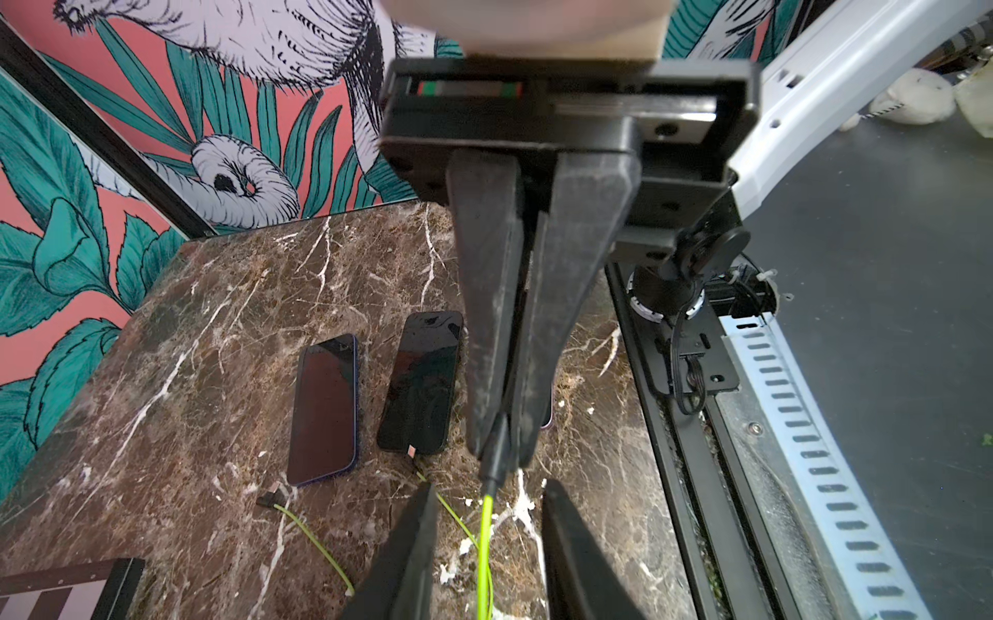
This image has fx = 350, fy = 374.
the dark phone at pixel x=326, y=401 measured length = 144 millimetres
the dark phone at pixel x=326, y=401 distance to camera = 373 millimetres
